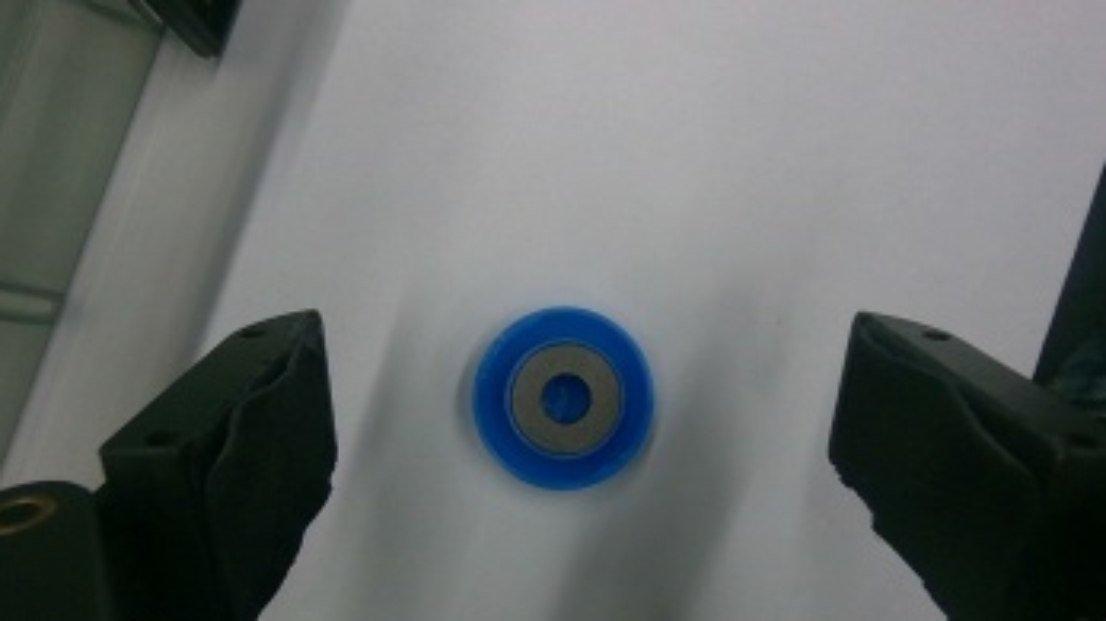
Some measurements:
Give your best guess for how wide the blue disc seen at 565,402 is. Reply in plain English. 0.029 m, roughly.
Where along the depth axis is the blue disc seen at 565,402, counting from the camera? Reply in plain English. I'd estimate 0.113 m.
